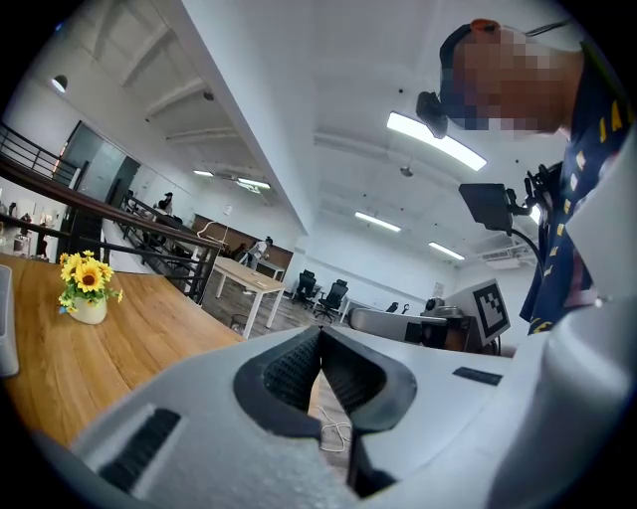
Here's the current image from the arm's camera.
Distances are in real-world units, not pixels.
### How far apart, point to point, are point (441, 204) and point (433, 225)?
About 3.4 ft

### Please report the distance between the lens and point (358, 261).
About 15.6 ft

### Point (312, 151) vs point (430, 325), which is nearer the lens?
Point (430, 325)

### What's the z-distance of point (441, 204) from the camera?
About 9.0 ft

